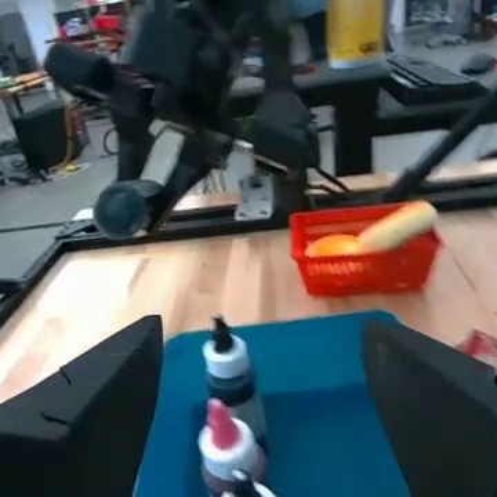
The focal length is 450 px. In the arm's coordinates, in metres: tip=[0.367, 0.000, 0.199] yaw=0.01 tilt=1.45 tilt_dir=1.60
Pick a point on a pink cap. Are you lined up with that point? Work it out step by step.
Pink cap: pixel (222, 427)
Where the gripper would land if lowered vertically: below the picture
Error right in the picture ~ -0.029 m
Error up in the picture ~ 0.068 m
Picture right, in the arm's axes = (cos(yaw), sin(yaw)) = (cos(0.01), sin(0.01)) = (1.000, 0.010)
Picture up, in the arm's axes = (-sin(yaw), cos(yaw)) = (-0.010, 1.000)
Move = error right * picture right + error up * picture up = -0.029 * (1.000, 0.010) + 0.068 * (-0.010, 1.000) = (-0.030, 0.068) m
New position = tip + move = (0.367, 0.000) + (-0.030, 0.068) = (0.337, 0.068) m
Length of the move = sqrt((-0.030)**2 + 0.068**2) = 0.074 m
Lined up (within 0.02 m)? 0.074 >= 0.02, so no
